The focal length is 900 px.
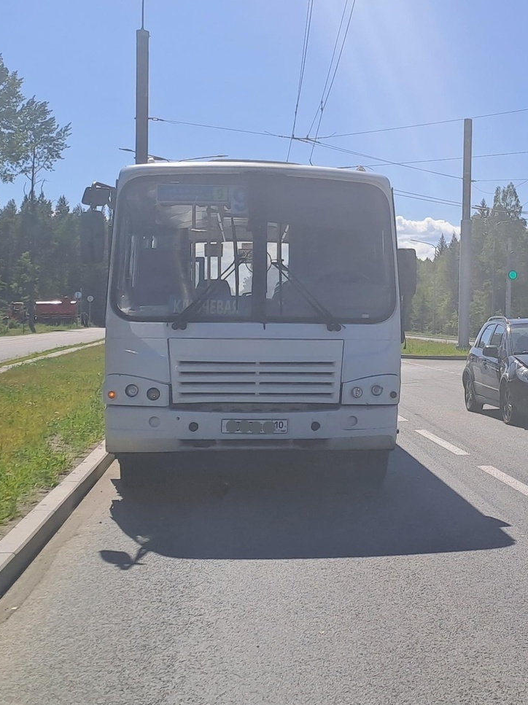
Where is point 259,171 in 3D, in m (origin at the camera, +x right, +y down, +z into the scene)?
(-0.03, -1.52, 7.59)

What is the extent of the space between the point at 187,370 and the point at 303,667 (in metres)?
3.52

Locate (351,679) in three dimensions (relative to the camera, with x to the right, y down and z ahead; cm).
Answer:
(38, 141, 390)

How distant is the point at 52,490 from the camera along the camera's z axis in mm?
7569

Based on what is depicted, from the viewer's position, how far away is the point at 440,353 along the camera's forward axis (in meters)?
36.5

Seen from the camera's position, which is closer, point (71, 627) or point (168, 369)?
point (71, 627)

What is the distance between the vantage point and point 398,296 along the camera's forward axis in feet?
25.3

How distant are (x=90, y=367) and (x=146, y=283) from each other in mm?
17245

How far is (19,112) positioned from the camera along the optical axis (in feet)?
194

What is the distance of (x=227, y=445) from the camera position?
7.26 metres

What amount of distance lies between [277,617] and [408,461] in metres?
5.36

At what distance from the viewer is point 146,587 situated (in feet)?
17.2

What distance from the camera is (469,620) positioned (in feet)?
15.3

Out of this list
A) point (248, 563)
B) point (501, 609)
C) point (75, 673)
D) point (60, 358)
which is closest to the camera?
point (75, 673)

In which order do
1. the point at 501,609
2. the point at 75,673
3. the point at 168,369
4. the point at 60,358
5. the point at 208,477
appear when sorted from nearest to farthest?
1. the point at 75,673
2. the point at 501,609
3. the point at 168,369
4. the point at 208,477
5. the point at 60,358

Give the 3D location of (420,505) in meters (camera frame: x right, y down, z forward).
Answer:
(1.29, 1.27, 7.46)

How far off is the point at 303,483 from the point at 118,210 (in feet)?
10.0

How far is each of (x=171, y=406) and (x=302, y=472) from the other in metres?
2.26

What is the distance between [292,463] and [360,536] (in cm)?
282

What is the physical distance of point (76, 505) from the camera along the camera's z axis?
25.2ft

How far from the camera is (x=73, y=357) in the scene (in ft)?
95.7

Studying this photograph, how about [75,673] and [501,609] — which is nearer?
[75,673]

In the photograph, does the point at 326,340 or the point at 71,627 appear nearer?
the point at 71,627
